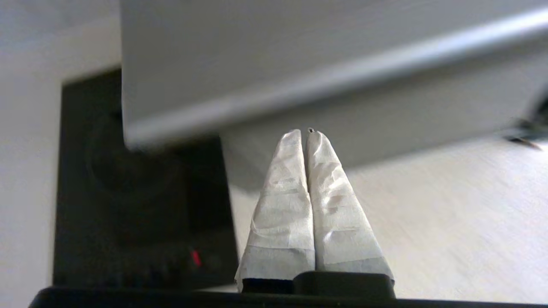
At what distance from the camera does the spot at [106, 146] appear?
about 0.515 meters

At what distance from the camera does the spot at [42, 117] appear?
about 0.583 meters

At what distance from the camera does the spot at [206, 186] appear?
about 0.442 meters

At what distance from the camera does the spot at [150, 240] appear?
about 0.438 meters

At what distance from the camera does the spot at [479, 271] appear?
about 0.330 meters

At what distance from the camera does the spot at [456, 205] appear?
about 0.357 meters

